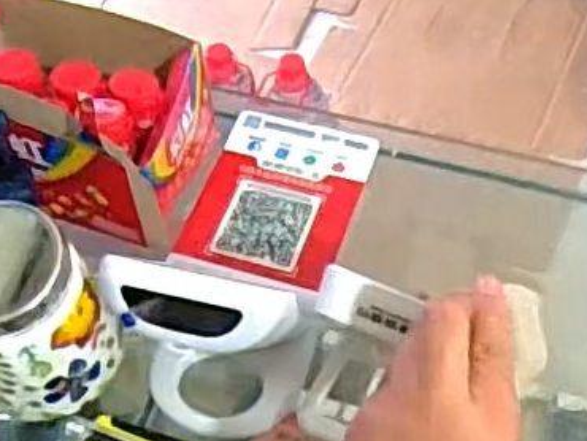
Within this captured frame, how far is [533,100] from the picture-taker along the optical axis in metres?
1.888

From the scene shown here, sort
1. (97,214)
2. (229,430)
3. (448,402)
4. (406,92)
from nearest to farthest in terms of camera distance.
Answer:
(448,402), (229,430), (97,214), (406,92)

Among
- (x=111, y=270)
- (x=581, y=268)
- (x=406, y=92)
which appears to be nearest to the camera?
(x=111, y=270)

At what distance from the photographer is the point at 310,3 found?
6.343 ft

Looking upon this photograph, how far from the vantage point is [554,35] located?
1.885m

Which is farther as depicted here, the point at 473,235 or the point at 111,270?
the point at 473,235

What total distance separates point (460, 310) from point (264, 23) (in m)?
1.564

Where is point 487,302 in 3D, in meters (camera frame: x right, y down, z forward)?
(0.092, 0.038, 0.447)

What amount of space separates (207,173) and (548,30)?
4.496ft

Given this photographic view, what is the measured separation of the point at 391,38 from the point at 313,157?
1226 mm

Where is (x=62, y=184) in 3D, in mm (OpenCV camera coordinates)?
(-154, -24, 627)

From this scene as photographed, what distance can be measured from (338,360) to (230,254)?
11.0 cm

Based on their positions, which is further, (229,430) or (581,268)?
(581,268)

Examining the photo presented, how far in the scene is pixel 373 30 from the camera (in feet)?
6.163

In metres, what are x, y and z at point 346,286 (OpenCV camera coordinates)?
(0.027, 0.033, 0.474)

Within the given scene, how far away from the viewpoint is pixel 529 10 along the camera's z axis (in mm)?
1892

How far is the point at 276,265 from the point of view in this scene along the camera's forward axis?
63.9cm

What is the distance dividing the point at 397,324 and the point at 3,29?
37.4 centimetres

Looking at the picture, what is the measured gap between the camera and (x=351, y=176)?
0.679m

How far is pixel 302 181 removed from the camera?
680 millimetres

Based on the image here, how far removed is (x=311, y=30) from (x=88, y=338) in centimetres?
143.5

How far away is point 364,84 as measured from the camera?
1841 millimetres

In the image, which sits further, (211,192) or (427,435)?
(211,192)
